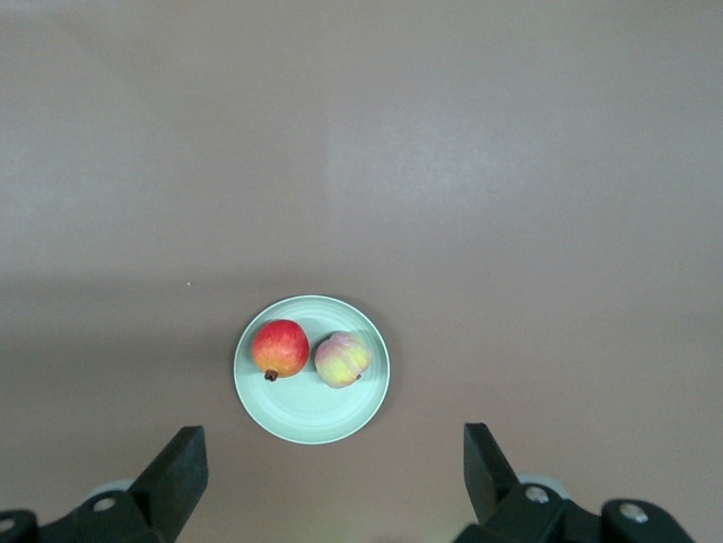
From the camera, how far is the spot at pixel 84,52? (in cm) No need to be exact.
Depth: 59 cm.

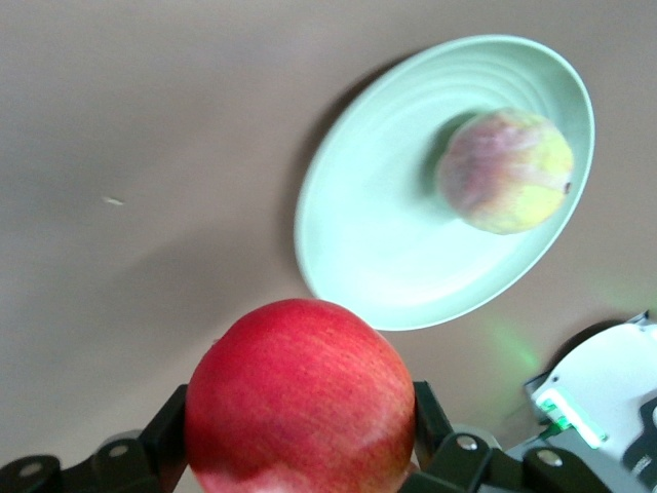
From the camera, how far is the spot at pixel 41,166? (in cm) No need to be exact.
Depth: 21 cm.

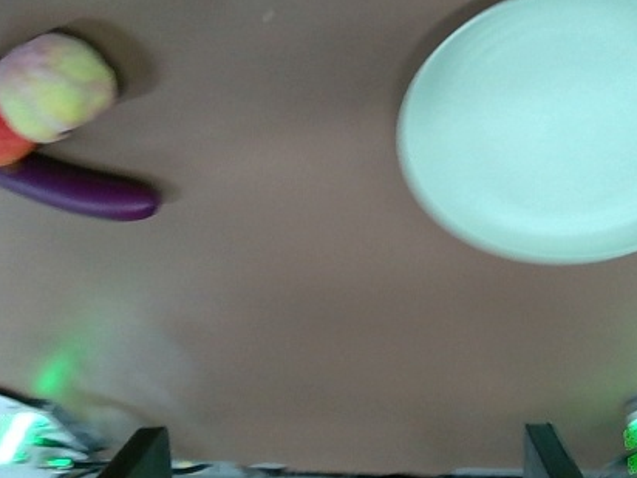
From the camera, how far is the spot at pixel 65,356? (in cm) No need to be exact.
Depth: 86 cm.

